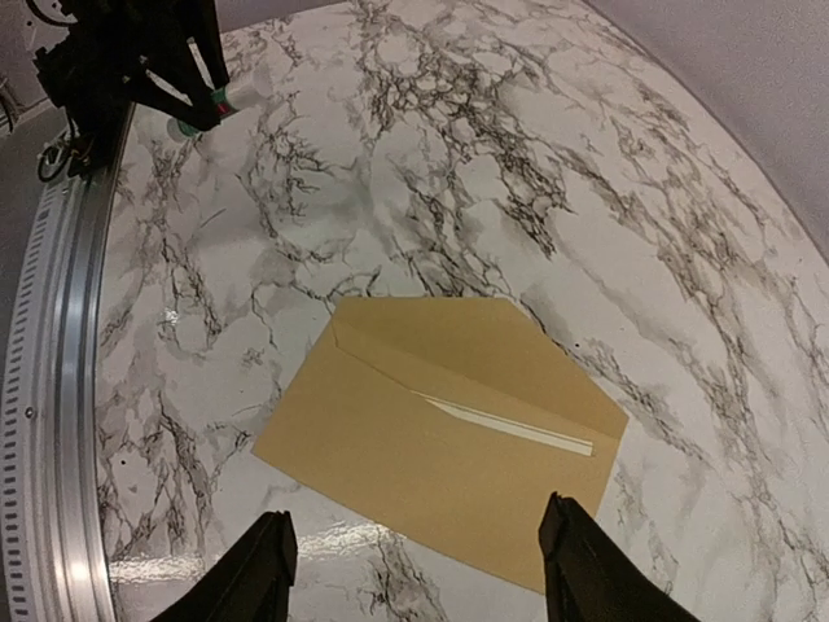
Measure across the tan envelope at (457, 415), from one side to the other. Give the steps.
Actual size: about 16.1 cm
Edges: (396, 531), (516, 307)
Apparent size = sqrt((516 - 396)^2 + (531 - 307)^2) = 254 px
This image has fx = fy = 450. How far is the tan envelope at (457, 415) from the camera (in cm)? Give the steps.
Distance from the camera = focal length * actual size / apparent size = 450 * 16.1 / 254 = 28.5 cm
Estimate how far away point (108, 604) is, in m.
0.22
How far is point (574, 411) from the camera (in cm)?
27.5
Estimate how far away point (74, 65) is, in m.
0.17
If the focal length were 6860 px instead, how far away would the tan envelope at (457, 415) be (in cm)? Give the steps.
Distance from the camera = focal length * actual size / apparent size = 6860 * 16.1 / 254 = 434.8 cm
